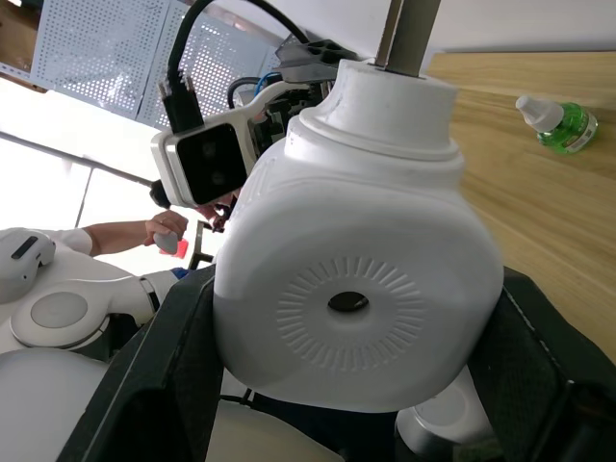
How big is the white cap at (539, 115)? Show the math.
Real size ≈ 3.8 cm
Edges: (520, 111), (561, 120)
Apparent size = √((561 - 520)² + (120 - 111)²) = 42 px
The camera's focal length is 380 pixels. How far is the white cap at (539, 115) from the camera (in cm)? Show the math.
Distance from the camera = focal length × real size / apparent size = 380 × 3.8 / 42 = 34.4 cm
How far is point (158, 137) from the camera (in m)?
0.20
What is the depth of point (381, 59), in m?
0.07
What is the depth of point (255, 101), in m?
0.22
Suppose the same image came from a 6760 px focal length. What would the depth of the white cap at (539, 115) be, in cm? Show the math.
Distance from the camera = focal length × real size / apparent size = 6760 × 3.8 / 42 = 611.6 cm
